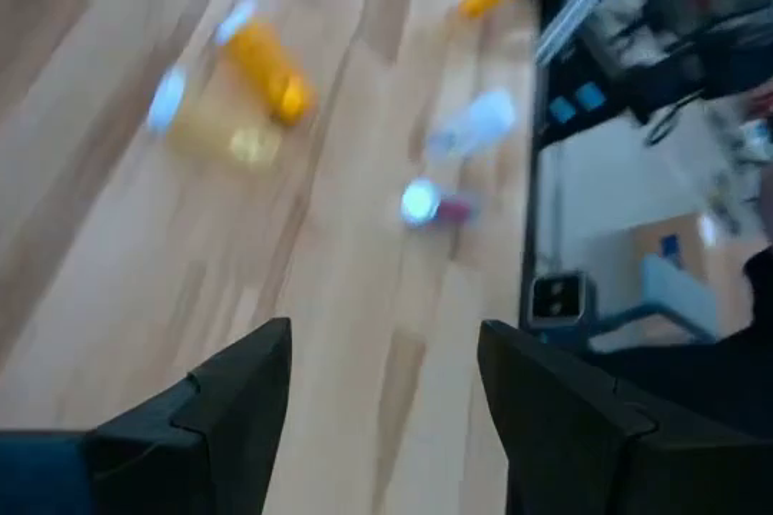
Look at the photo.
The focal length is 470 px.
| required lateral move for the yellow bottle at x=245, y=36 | Left. |
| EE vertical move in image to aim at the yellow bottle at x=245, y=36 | Up. |
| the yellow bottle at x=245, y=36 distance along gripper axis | 0.180 meters. |
